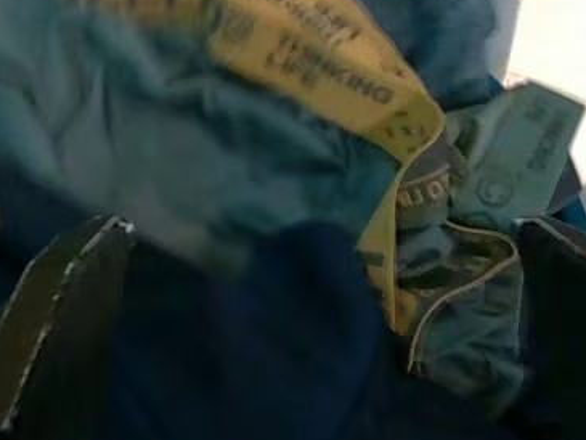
How far does the camera sit from the spot at pixel (355, 397), in cm?
20.2 cm
How far does the camera sit from the spot at pixel (466, 121), in cm?
33.4 cm
How far does the camera sit from the spot at pixel (455, 363), in cm?
27.7 cm
How far does the camera sit from the spot at pixel (394, 224), in cm?
27.6 cm
How far does the camera sit from the spot at pixel (575, 110), in cm?
34.2 cm
